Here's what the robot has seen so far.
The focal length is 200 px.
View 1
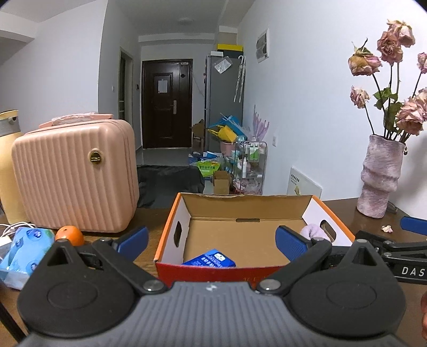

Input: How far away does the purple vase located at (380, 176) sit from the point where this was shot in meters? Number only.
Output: 0.41
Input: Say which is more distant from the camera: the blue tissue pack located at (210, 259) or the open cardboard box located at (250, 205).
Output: open cardboard box
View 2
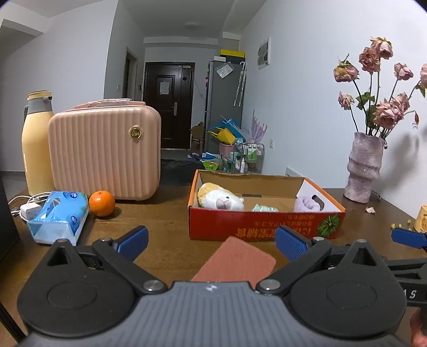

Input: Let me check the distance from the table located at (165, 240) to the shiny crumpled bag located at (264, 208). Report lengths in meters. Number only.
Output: 0.20
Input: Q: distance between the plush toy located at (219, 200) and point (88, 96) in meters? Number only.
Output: 2.71
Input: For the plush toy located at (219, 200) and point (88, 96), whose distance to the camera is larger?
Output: point (88, 96)
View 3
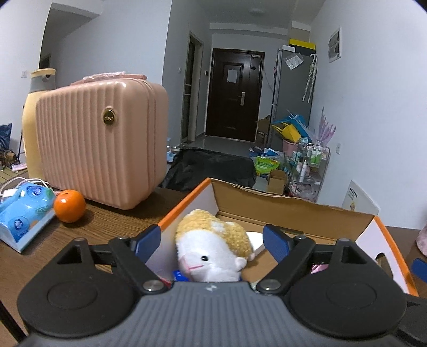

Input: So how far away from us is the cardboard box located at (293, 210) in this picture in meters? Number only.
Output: 0.33
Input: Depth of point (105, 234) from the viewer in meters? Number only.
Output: 0.29
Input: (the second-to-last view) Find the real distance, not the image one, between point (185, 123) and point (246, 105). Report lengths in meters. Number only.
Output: 2.23
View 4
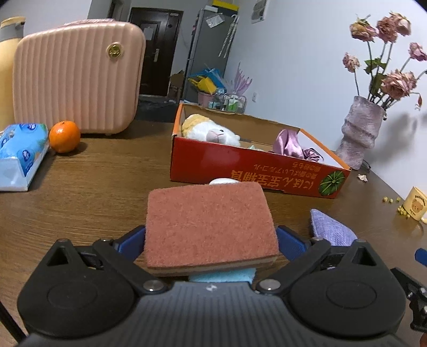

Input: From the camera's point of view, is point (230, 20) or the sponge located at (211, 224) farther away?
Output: point (230, 20)
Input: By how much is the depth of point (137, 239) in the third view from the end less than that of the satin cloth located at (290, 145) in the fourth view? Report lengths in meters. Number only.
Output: 0.20
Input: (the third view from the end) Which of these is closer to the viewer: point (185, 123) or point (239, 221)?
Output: point (239, 221)
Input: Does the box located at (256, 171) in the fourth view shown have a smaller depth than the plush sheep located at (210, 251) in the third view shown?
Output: No.
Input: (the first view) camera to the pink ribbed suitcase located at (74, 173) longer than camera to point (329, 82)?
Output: No.
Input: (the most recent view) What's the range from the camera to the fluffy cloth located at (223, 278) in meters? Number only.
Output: 0.14
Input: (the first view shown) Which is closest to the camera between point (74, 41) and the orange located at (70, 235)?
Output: orange located at (70, 235)
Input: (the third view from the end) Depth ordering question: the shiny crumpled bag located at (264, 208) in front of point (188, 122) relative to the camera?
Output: Yes.
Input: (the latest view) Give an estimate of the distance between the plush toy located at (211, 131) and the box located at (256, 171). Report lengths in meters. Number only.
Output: 0.09
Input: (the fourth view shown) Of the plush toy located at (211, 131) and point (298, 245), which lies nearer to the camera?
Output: point (298, 245)
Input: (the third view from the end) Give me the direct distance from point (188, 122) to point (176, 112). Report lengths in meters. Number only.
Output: 0.39
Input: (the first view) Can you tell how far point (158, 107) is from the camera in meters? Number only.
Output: 4.35
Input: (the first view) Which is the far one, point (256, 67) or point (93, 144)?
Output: point (256, 67)
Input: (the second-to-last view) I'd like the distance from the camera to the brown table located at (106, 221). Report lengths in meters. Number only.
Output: 0.32
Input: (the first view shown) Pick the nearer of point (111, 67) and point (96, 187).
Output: point (96, 187)
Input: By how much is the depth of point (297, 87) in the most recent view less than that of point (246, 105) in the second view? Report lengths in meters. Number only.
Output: 1.59
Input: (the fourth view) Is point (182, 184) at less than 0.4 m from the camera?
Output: Yes.
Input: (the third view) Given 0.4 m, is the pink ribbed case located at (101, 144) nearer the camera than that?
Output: Yes.
